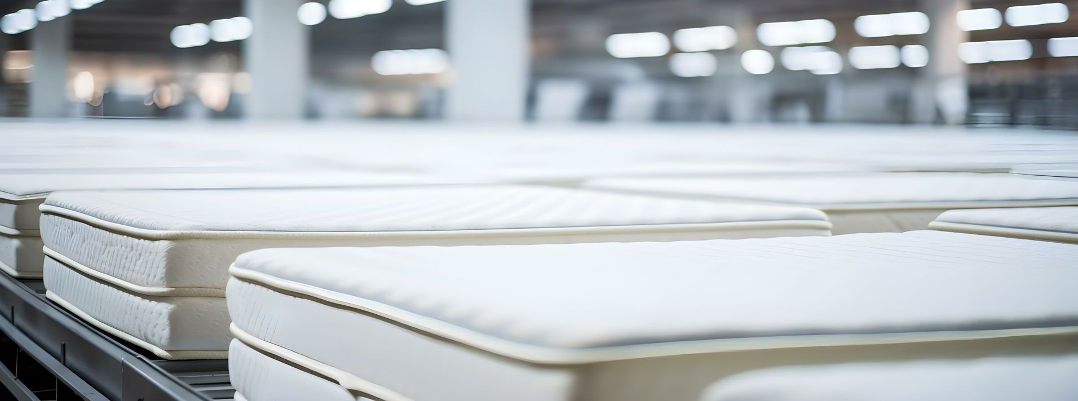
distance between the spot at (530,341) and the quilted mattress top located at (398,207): 1.32 m.
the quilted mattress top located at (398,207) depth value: 3.32 m.
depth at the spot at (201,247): 2.91 m.
